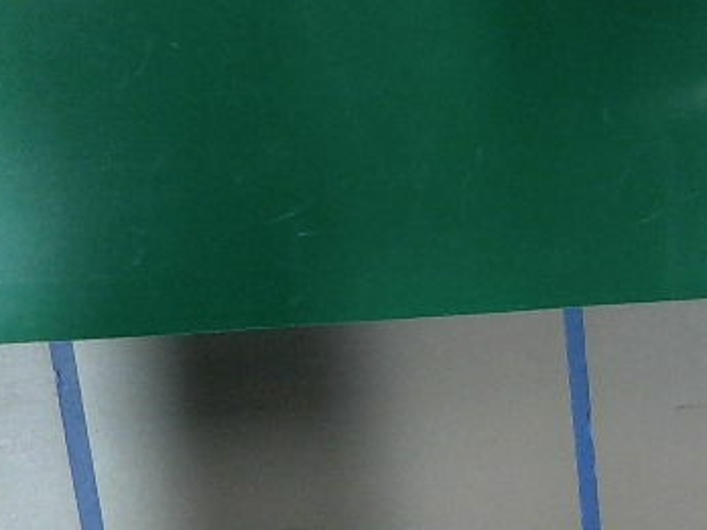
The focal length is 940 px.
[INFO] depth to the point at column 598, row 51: 37.6 cm
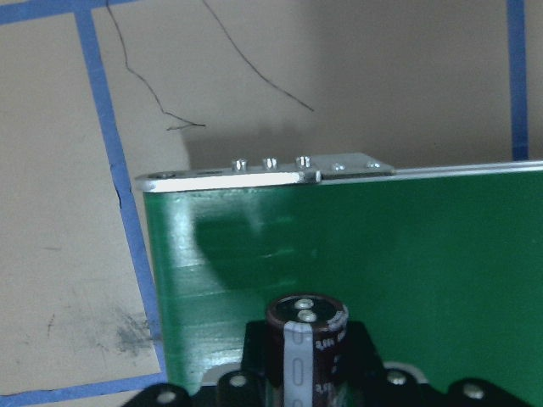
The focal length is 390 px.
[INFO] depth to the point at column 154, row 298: 25.7 cm
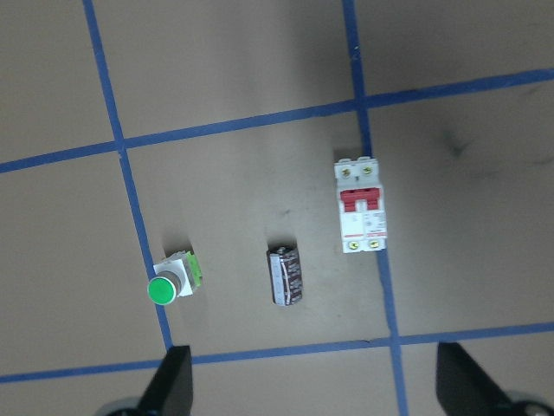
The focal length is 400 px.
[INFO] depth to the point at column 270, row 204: 40.7 cm
